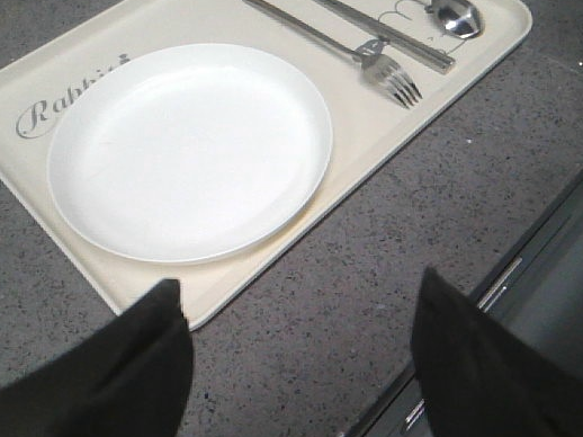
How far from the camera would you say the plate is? 0.38 m
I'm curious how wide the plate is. 0.18 m
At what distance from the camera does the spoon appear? 0.44 m
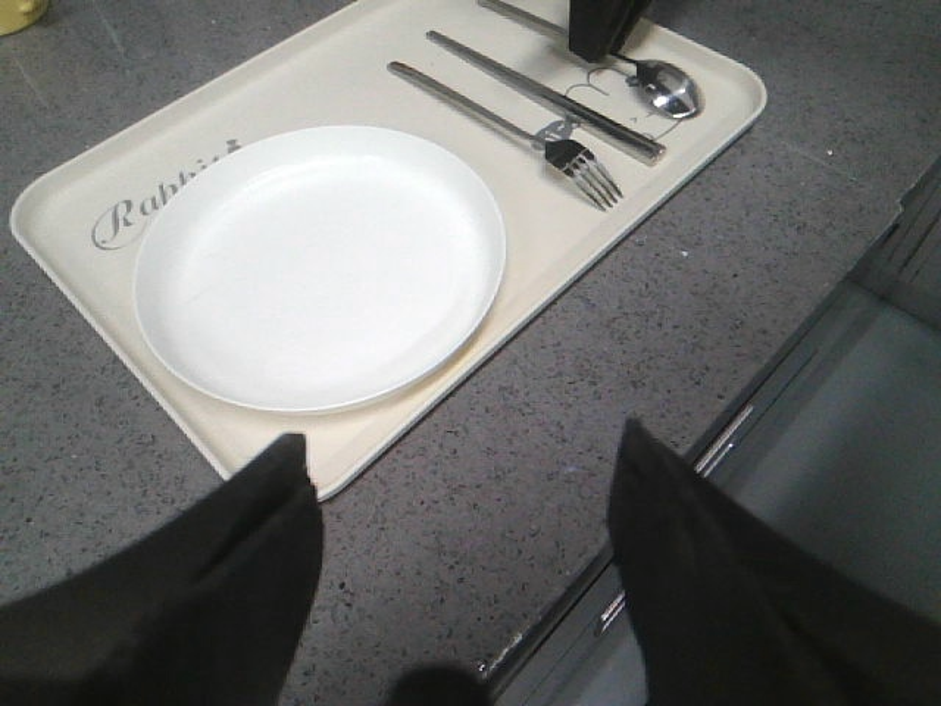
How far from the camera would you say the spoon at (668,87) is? 0.44 m
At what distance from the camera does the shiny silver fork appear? 0.40 m
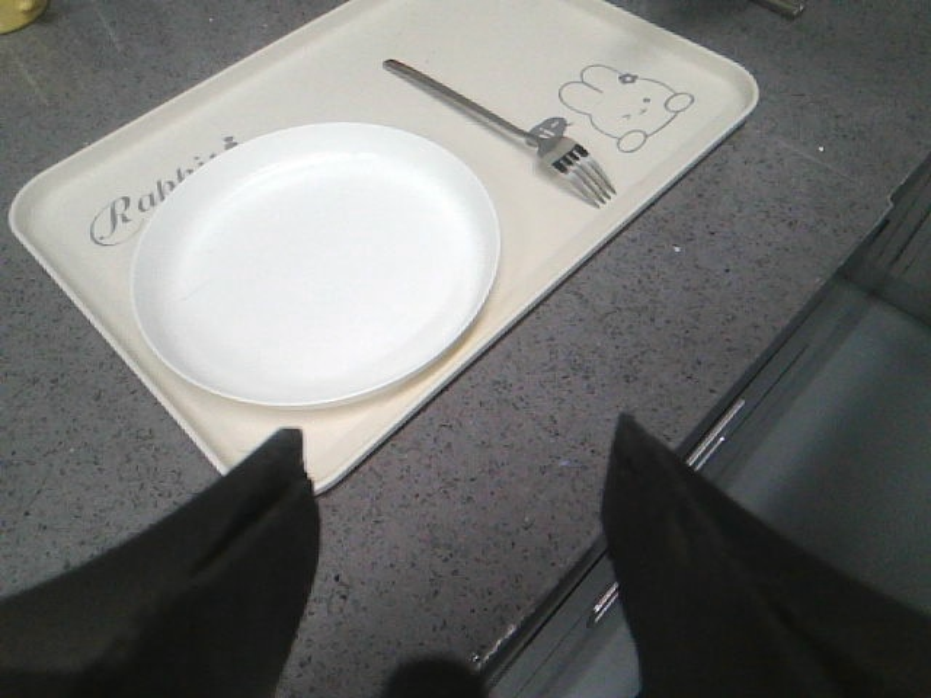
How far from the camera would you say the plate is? 0.37 m
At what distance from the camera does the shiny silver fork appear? 0.40 m
